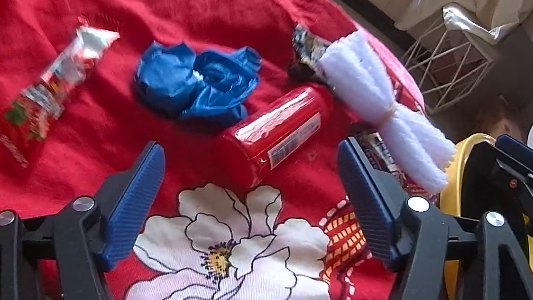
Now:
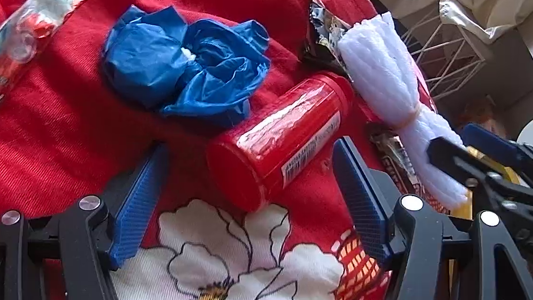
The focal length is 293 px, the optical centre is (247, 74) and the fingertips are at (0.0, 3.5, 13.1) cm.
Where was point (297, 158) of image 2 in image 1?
[280, 146]
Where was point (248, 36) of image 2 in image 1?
[243, 59]
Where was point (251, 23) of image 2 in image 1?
[245, 49]
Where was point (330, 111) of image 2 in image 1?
[310, 113]
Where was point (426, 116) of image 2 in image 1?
[402, 114]
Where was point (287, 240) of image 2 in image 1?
[280, 214]
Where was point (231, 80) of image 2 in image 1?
[229, 91]
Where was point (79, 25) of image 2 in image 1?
[115, 58]
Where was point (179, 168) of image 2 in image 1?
[194, 158]
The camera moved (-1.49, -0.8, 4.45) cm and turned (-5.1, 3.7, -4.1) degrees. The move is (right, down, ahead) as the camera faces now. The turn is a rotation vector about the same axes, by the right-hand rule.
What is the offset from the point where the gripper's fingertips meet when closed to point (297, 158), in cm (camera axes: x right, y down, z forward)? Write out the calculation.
Match in image 1: (280, 146)
Lens distortion: small
Corrected for the turn = (280, 146) rotated by (5.1, -3.7, 4.1) degrees = (256, 120)
Shift in x = 256 - 297 = -41 px
Pixels from centre = 256 - 247 = 9 px
Depth = (focal length · move right - pixels from centre · move ahead) / shift = (293 · (-1.49) - 9 · 4.45) / (-41) = (-436.57 - 40.05) / (-41) = -476.62 / (-41) = 11.6 cm
Right of the camera ≈ 2.1 cm
Down from the camera ≈ 3.5 cm
From the fingertips = (right, down, depth) - fingertips = (2.1, 3.5, 11.6) - (0.0, 3.5, 13.1) = (2.1, 0.0, -1.5) cm
Between the fingers? maybe
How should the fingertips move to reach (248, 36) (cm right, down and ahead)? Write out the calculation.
Match in image 1: (243, 59)
Lens distortion: small
Corrected for the turn = (243, 59) rotated by (5.1, -3.7, 4.1) degrees = (226, 32)
Shift in x = 226 - 248 = -22 px
Pixels from centre = 226 - 247 = -21 px
Depth = (focal length · move right - pixels from centre · move ahead) / shift = (293 · (-1.49) - (-21) · 4.45) / (-22) = (-436.57 - (-93.45)) / (-22) = -343.12 / (-22) = 15.6 cm
Right of the camera = (x - centre x) · depth / focal length = (248 - 247) · 15.6 / 293 = 0.1 cm
Down from the camera = (y - centre y) · depth / focal length = (36 - 74) · 15.6 / 293 = -2.0 cm
From the fingertips = (right, down, depth) - fingertips = (0.1, -2.0, 15.6) - (0.0, 3.5, 13.1) = (0.1, -5.5, 2.5) cm
Between the fingers? no
